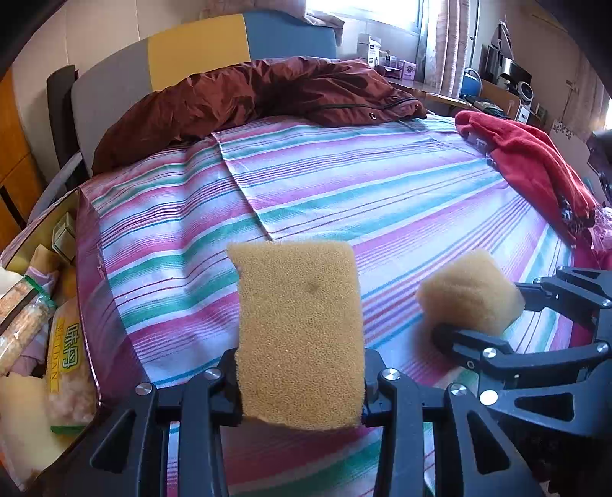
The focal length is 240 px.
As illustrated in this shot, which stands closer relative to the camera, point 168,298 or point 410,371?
point 410,371

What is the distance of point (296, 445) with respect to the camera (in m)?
0.09

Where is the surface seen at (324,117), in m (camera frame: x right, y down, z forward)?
(0.039, -0.243, 0.324)

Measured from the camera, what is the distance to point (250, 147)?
0.905ft

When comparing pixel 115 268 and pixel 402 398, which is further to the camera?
pixel 115 268

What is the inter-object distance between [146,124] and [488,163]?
58.2 centimetres

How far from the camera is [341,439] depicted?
92 millimetres

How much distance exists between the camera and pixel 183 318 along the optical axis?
0.450 feet

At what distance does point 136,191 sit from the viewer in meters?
0.23

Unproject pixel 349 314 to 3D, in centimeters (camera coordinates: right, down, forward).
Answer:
(1.8, 1.7, 8.3)

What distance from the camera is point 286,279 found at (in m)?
0.09

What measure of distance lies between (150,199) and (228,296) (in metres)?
0.17

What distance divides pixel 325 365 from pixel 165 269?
14.9 cm

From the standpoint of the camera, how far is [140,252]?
170 millimetres

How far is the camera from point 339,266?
0.09 meters

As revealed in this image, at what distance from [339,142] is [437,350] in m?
0.29

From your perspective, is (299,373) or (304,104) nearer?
(299,373)

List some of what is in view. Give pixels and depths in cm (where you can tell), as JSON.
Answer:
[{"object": "dark red box", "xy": [85, 291]}, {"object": "maroon jacket", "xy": [248, 96], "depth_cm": 30.2}, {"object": "striped bedsheet", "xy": [344, 183], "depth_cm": 22.5}, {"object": "cluttered desk", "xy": [440, 92]}, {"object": "red garment", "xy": [536, 161]}]
